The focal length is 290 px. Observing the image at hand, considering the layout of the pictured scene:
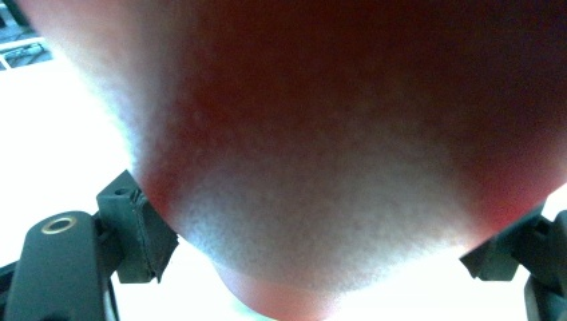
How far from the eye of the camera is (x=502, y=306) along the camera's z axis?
16.0 centimetres

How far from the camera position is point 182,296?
0.162 m

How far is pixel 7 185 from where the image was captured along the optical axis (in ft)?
0.673

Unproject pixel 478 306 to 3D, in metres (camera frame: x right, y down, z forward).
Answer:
(0.108, 0.081, 0.160)

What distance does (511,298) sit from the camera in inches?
6.46

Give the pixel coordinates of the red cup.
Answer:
[321, 134]

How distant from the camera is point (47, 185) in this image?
0.682 ft

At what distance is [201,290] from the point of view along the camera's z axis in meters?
0.164

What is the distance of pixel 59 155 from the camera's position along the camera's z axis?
0.225 metres

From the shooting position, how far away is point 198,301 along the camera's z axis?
0.160 metres
